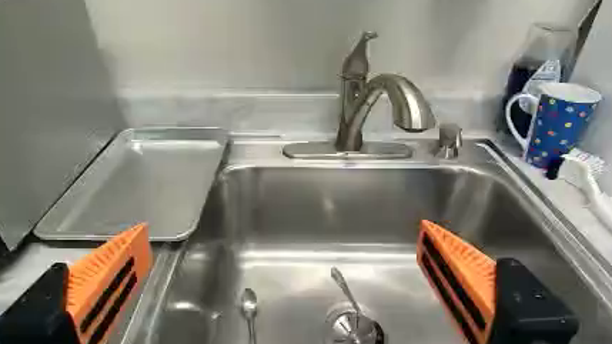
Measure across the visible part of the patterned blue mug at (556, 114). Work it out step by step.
Actual size ≈ 11.8 cm
Opposite edges: (542, 86), (572, 146)
Size in the image = √((572 − 542)² + (146 − 86)²) = 67 px
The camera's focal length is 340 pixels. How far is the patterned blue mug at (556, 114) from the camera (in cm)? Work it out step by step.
Depth = focal length × actual size ÷ size in the image = 340 × 11.8 ÷ 67 = 59.9 cm
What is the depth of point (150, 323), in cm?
39.6
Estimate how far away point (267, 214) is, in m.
0.70
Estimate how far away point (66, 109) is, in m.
0.55
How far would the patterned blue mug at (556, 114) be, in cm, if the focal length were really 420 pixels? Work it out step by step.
Depth = focal length × actual size ÷ size in the image = 420 × 11.8 ÷ 67 = 74.0 cm
